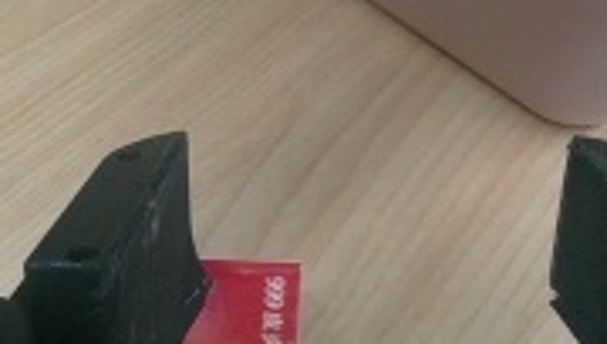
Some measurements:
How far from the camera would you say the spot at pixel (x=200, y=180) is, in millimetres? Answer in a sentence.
The range from the camera to the spot at pixel (x=200, y=180) is 217 millimetres.
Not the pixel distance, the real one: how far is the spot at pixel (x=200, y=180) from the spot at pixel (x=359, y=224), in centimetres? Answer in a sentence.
A straight line from the spot at pixel (x=200, y=180) to the spot at pixel (x=359, y=224) would be 4.8 centimetres long.
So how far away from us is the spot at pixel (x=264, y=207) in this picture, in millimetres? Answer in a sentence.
In this image, the depth of the spot at pixel (x=264, y=207) is roughly 212 millimetres.
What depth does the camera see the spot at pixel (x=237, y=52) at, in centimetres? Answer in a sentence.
Along the camera's viewing axis, the spot at pixel (x=237, y=52) is 23.7 centimetres out.
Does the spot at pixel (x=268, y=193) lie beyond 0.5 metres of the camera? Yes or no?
No.
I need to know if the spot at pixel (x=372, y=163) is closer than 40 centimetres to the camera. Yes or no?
Yes.
